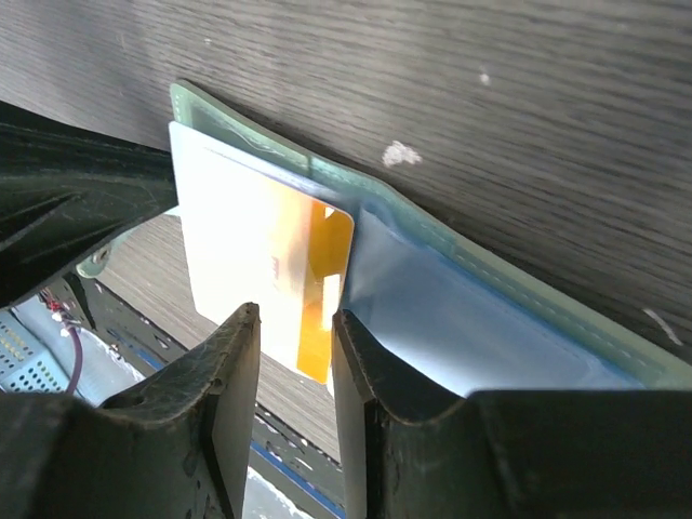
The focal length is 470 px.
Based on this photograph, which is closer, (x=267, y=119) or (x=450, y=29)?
(x=450, y=29)

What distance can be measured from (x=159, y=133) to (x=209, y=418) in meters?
0.13

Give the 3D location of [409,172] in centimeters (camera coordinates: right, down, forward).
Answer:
(1.5, -2.1, 11.3)

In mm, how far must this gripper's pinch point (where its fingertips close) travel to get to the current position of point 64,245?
87

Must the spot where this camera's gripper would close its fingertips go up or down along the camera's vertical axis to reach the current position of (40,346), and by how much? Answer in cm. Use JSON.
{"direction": "down", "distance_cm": 12.5}

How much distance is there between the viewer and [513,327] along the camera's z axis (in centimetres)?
11.3

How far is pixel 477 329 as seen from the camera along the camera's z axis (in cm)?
12.0

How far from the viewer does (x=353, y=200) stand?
0.12 metres

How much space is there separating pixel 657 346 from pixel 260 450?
271mm

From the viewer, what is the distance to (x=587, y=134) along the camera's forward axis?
86 mm

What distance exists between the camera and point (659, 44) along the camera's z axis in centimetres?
7.4

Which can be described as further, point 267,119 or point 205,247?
point 205,247

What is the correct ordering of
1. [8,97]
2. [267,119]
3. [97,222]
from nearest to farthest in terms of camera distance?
[267,119] → [97,222] → [8,97]

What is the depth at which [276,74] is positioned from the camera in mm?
119

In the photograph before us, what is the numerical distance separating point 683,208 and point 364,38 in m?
0.07

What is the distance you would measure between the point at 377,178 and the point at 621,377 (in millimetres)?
70

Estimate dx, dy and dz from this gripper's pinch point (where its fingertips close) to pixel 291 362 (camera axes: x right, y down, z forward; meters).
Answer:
(-0.005, 0.023, 0.035)

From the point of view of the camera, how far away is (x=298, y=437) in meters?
0.26

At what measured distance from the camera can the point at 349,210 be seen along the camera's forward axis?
125mm

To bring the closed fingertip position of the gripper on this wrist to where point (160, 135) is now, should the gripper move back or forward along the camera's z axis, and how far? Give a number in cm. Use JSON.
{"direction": "forward", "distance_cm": 1.9}

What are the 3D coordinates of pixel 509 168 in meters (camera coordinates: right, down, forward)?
(0.033, -0.019, 0.098)

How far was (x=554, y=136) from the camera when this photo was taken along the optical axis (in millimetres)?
90

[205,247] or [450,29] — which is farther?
[205,247]

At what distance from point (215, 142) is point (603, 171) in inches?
3.94

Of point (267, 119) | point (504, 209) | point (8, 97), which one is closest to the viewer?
point (504, 209)

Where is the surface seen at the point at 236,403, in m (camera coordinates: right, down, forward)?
(-0.023, 0.029, 0.094)

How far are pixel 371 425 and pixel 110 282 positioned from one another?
0.30 m
